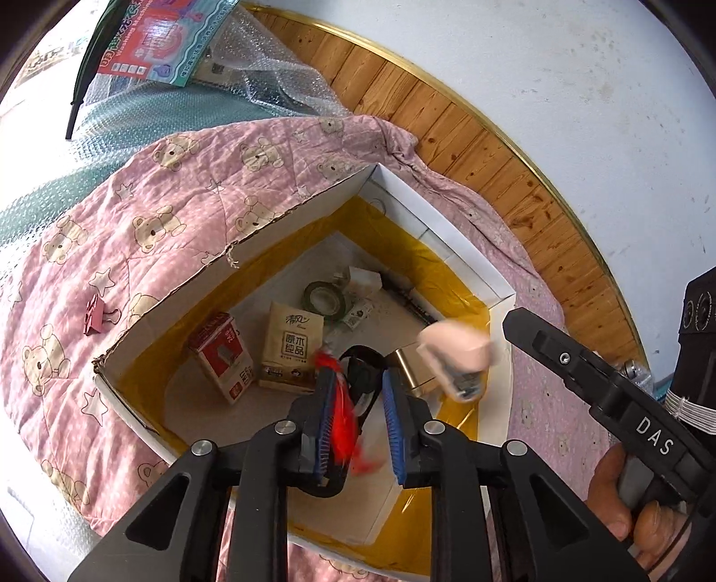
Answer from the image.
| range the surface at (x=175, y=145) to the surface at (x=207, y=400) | 32.2 centimetres |
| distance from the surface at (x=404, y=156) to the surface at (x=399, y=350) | 50.4 centimetres |
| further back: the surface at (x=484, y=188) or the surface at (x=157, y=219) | The surface at (x=484, y=188) |
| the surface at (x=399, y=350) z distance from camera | 25.9 centimetres |
